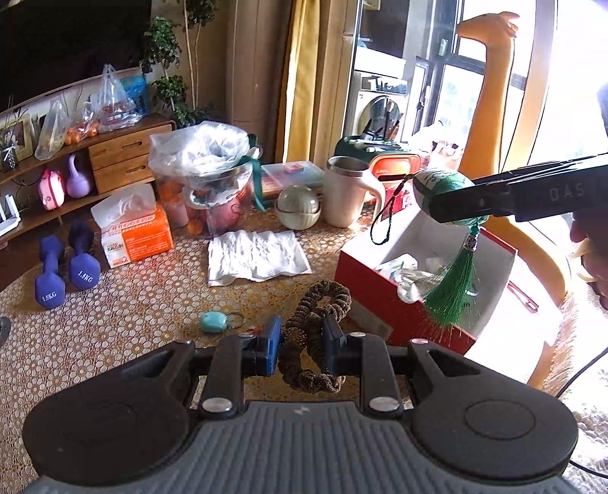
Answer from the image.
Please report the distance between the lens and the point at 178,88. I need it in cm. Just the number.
136.1
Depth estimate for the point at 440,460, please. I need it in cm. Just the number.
3.9
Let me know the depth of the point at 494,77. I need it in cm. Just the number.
68.0
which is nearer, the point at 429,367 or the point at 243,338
point at 429,367
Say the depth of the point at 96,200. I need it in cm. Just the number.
125.0
